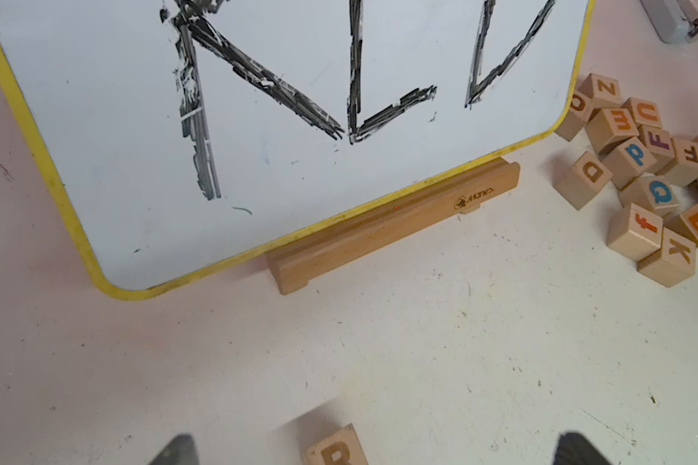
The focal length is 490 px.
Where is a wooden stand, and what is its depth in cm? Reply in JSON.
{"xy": [352, 239], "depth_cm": 31.0}
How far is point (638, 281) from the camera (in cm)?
41.5
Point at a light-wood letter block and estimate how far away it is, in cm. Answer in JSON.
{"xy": [667, 265], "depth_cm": 40.2}
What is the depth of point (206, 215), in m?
0.26
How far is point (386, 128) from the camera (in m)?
0.30
